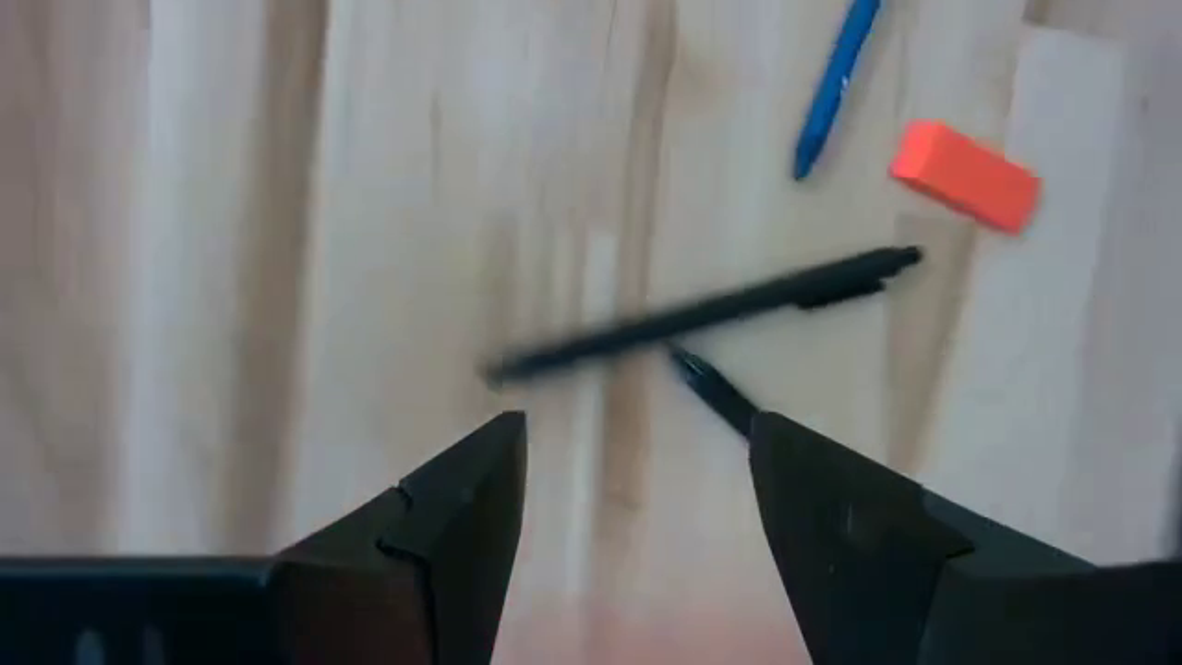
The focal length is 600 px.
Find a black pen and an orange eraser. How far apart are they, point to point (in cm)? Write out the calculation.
Black pen: pixel (843, 279), depth: about 19.3 cm
Orange eraser: pixel (946, 165), depth: about 19.5 cm
Gap across the image: about 5.2 cm
Depth gap = 19.5 - 19.3 = 0.2 cm
Total distance = sqrt(gap across the image^2 + depth gap^2) = sqrt(5.2^2 + 0.2^2) = 5.2 cm
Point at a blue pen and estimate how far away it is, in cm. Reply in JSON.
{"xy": [826, 93], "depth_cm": 18.9}
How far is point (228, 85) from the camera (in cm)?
16.4
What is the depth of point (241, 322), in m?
0.167
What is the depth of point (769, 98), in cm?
19.0
